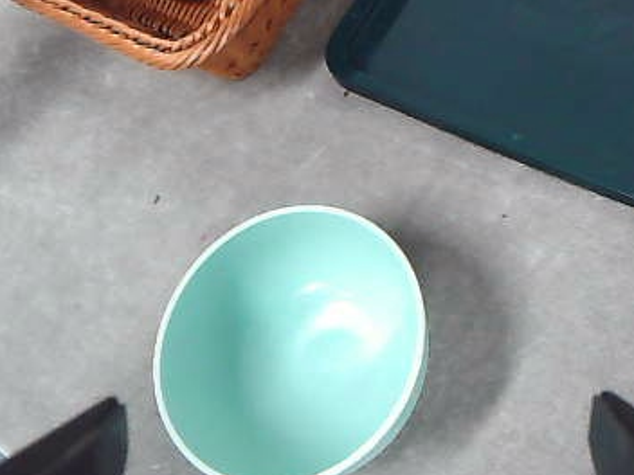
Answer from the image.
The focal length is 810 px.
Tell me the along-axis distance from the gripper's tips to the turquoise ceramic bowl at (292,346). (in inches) approximately 9.4 in
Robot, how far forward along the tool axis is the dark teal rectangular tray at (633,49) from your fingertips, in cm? approximately 28.8 cm
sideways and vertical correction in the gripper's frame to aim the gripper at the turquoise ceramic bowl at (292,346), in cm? 3.2 cm to the left / 12.2 cm down
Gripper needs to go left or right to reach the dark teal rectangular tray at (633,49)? right
